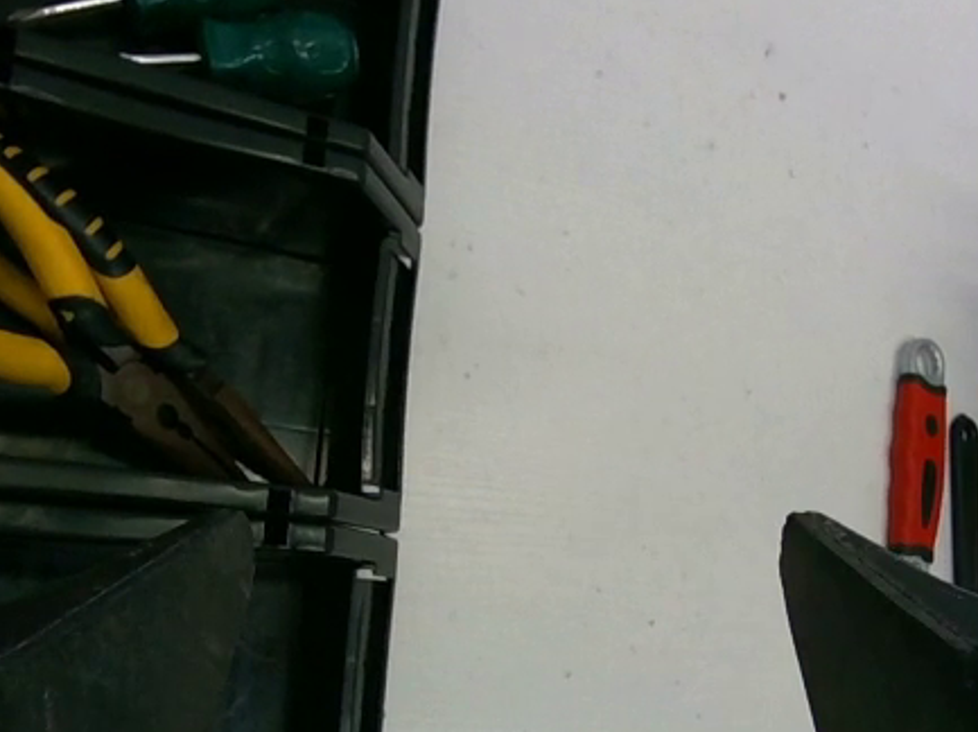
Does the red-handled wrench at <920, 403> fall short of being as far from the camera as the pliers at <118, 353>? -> No.
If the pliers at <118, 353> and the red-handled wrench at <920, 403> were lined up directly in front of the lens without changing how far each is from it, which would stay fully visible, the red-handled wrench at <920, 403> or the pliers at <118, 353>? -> The pliers.
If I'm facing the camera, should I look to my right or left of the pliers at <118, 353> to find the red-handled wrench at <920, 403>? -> Left.
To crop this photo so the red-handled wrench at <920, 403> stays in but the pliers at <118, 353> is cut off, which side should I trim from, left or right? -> Left.
